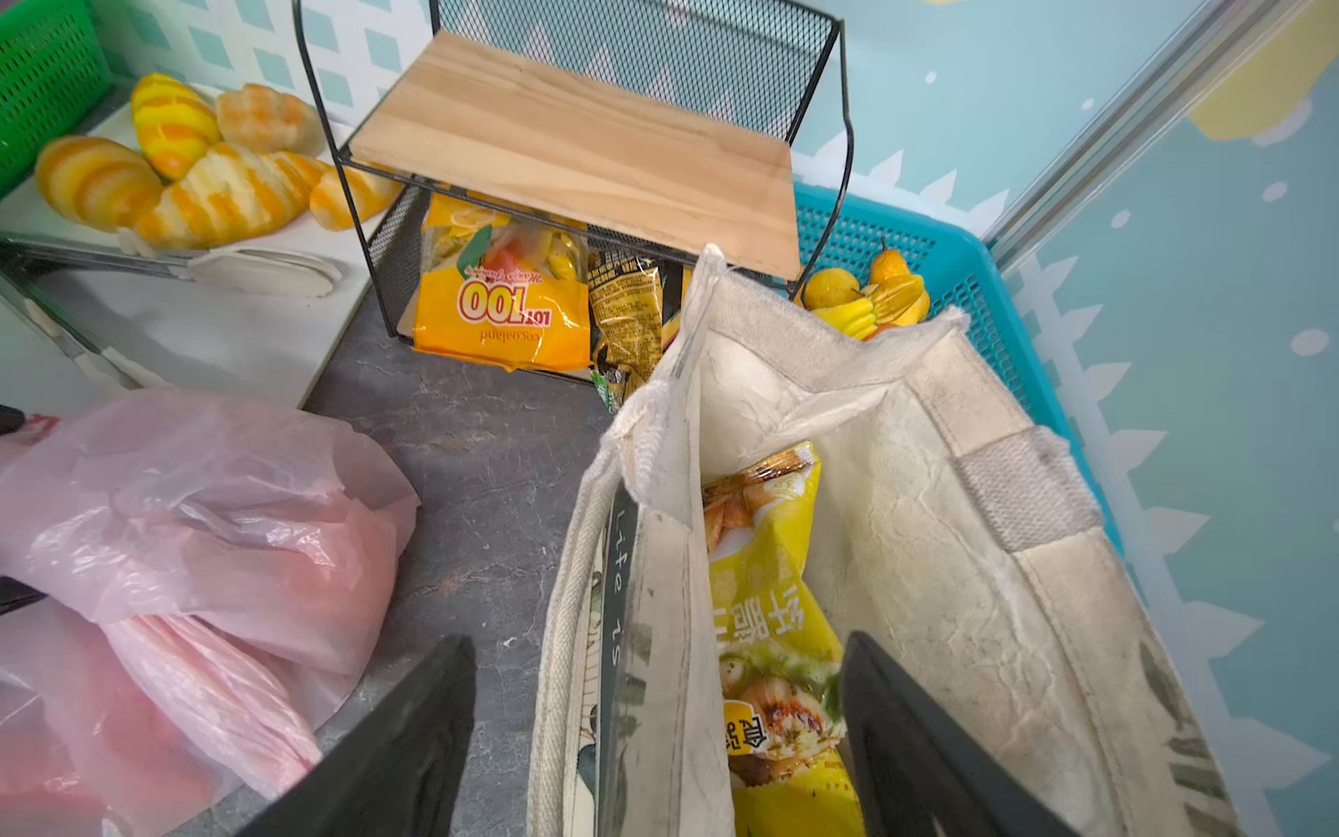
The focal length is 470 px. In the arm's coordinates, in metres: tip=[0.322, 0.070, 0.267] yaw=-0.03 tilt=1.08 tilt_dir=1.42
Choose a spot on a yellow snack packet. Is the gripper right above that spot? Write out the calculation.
Yellow snack packet: pixel (778, 646)
Spot straight below the gripper: (624, 684)
Error right in the picture ≈ 0.075 m
Error up in the picture ≈ 0.018 m
Picture right, in the arm's axes = (cos(yaw), sin(yaw)) = (cos(-0.03), sin(-0.03)) = (1.000, -0.030)
Picture up, in the arm's axes = (-sin(yaw), cos(yaw)) = (0.030, 1.000)
Move = error right × picture right + error up × picture up = 0.075 × (1.000, -0.030) + 0.018 × (0.030, 1.000) = (0.076, 0.016) m
Goal = tip + move = (0.322, 0.070) + (0.076, 0.016) = (0.398, 0.086) m
Distance to move = √(0.076² + 0.016²) = 0.078 m
Lined up (within 0.02 m)? 0.078 ≥ 0.02, so no
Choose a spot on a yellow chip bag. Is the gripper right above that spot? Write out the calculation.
Yellow chip bag: pixel (504, 309)
Spot straight below the gripper: (624, 684)
Error right in the picture ≈ -0.074 m
Error up in the picture ≈ 0.242 m
Picture right, in the arm's axes = (cos(yaw), sin(yaw)) = (cos(-0.03), sin(-0.03)) = (1.000, -0.030)
Picture up, in the arm's axes = (-sin(yaw), cos(yaw)) = (0.030, 1.000)
Move = error right × picture right + error up × picture up = -0.074 × (1.000, -0.030) + 0.242 × (0.030, 1.000) = (-0.067, 0.244) m
Goal = tip + move = (0.322, 0.070) + (-0.067, 0.244) = (0.255, 0.314) m
Distance to move = √((-0.067)² + 0.244²) = 0.253 m
Lined up (within 0.02 m)? 0.253 ≥ 0.02, so no
